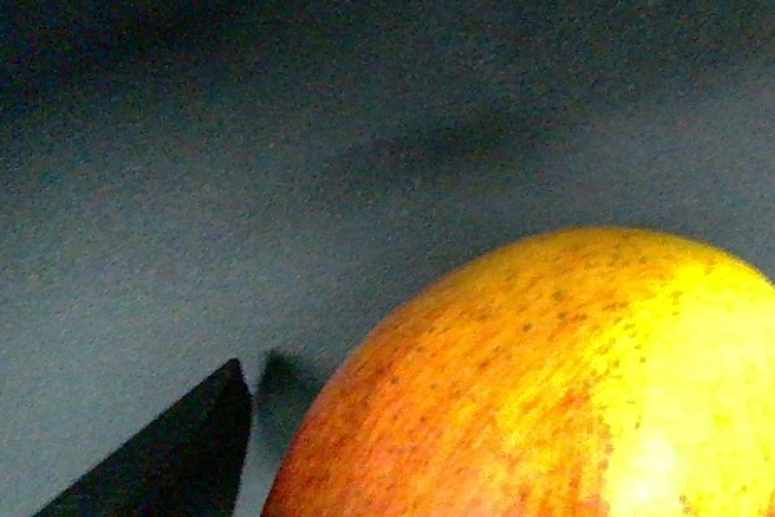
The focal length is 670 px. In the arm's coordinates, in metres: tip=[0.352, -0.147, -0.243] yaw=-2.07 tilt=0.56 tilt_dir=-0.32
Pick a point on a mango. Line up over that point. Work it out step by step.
Mango: at (554, 438)
Spot straight below the gripper: (491, 377)
Offset right in the image ≈ 0.007 m
Offset up in the image ≈ 0.002 m
Image right, in the arm's axes = (cos(yaw), sin(yaw)) = (cos(-2.07), sin(-2.07)) = (-0.479, -0.878)
Image up, in the arm's axes = (-sin(yaw), cos(yaw)) = (0.878, -0.479)
Move = offset right × image right + offset up × image up = 0.007 × (-0.479, -0.878) + 0.002 × (0.878, -0.479) = (-0.002, -0.007) m
New position = tip + move = (0.352, -0.147) + (-0.002, -0.007) = (0.350, -0.154) m
Length of the move = √((-0.002)² + (-0.007)²) = 0.007 m
Lined up already (within 0.02 m)? 0.007 < 0.02, so yes
